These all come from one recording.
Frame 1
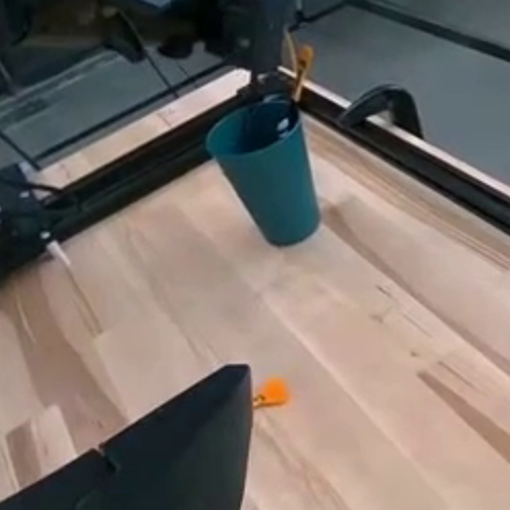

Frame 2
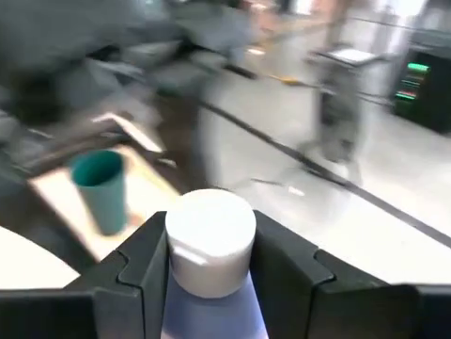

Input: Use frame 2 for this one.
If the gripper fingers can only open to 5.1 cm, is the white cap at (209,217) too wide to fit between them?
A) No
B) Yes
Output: A) No
